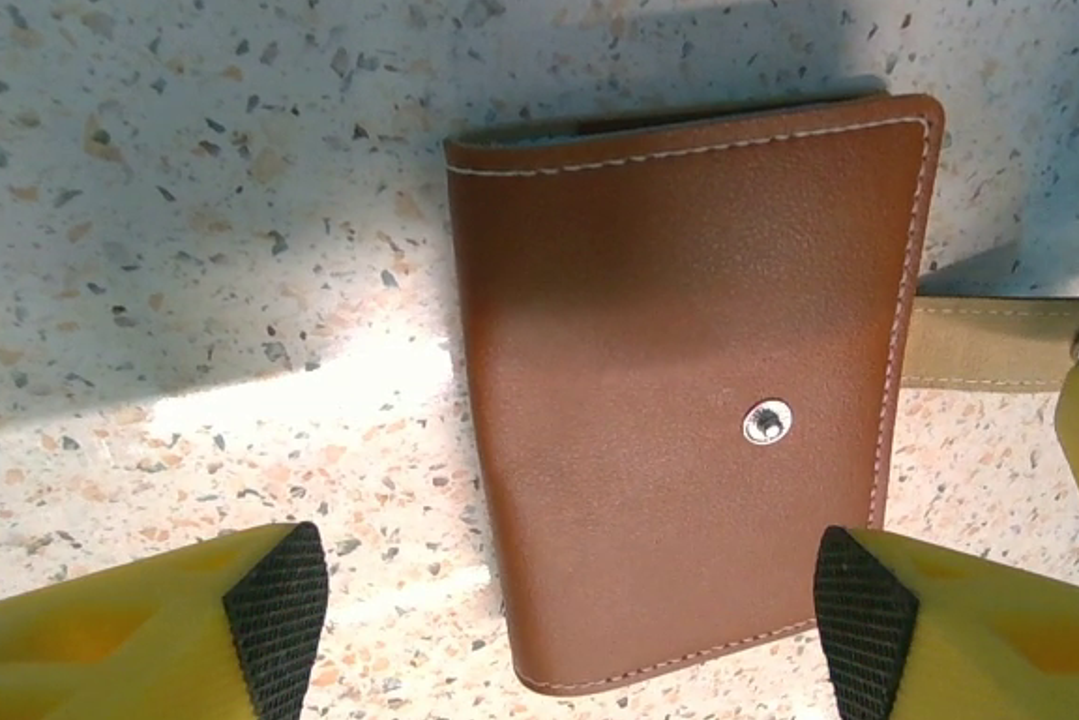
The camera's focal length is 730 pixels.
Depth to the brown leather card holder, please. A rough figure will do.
107 mm
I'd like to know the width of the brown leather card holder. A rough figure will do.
74 mm
